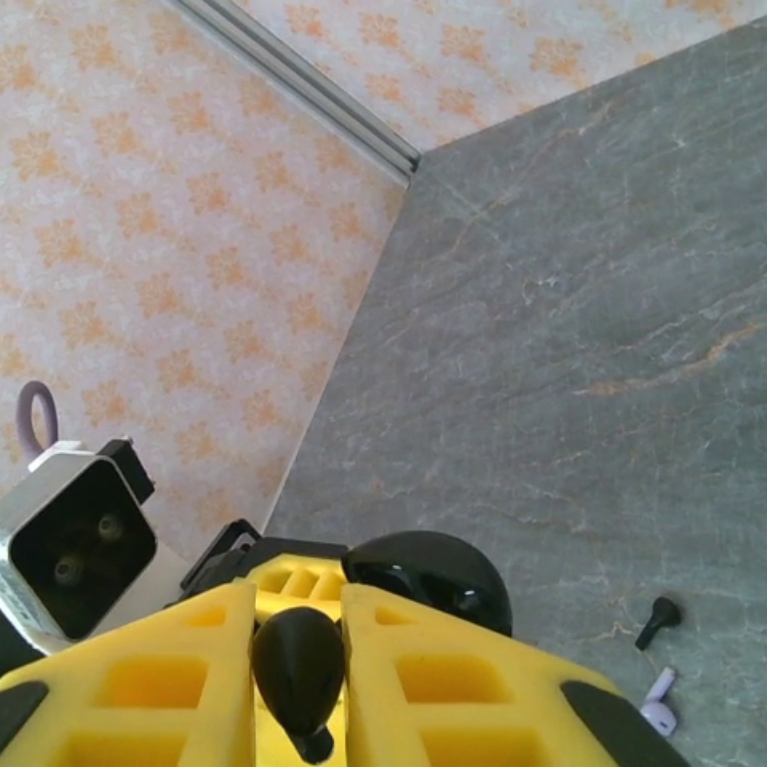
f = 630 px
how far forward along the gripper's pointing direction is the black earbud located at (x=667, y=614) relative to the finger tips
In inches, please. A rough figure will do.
7 in

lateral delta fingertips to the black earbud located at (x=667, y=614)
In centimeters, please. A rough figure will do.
right 20 cm

